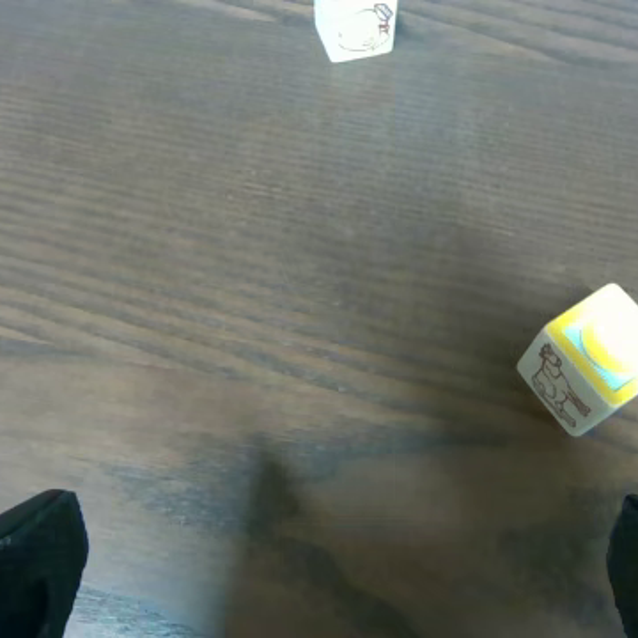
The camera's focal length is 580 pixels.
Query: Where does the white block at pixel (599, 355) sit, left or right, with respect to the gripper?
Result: right
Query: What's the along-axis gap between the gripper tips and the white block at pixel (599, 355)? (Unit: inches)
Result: 3 inches
